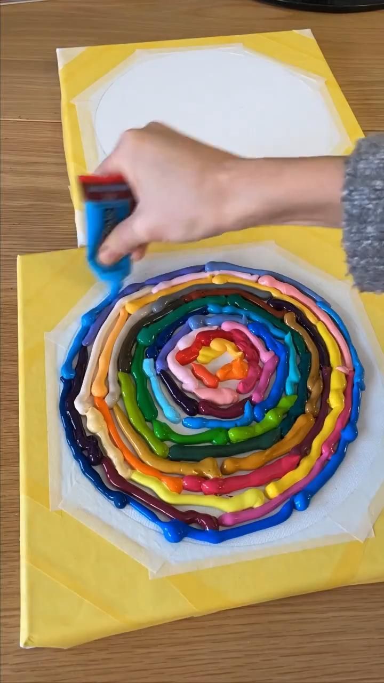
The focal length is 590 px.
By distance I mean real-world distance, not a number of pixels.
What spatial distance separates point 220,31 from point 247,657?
691 mm

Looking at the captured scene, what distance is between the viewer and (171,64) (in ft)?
2.29

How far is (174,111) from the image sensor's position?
665 millimetres

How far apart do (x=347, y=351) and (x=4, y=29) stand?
555 mm

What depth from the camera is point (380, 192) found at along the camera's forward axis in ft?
1.16

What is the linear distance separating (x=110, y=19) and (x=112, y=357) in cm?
48

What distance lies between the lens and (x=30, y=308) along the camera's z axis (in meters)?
0.50

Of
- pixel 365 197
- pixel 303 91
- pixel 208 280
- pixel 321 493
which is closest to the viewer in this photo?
pixel 365 197

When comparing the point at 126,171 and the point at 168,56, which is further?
the point at 168,56

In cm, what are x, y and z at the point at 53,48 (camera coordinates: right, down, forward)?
(-17, -35, 70)

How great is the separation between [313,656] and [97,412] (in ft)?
0.73

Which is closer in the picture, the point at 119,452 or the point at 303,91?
the point at 119,452

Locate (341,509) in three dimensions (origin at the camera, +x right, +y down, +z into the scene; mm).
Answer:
(109, 123, 426)

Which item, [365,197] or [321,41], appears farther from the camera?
[321,41]

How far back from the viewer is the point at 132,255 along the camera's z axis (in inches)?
15.9

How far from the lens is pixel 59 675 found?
36 centimetres

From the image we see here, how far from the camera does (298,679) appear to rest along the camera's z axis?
37 cm

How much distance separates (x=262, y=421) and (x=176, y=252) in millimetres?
186

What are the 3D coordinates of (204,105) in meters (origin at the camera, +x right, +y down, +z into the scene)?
(0.01, -0.27, 0.67)

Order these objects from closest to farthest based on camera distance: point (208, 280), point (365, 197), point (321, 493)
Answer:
1. point (365, 197)
2. point (321, 493)
3. point (208, 280)

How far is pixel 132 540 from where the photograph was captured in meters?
0.40

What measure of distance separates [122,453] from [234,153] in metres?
0.35

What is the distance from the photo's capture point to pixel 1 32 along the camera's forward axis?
2.27 ft
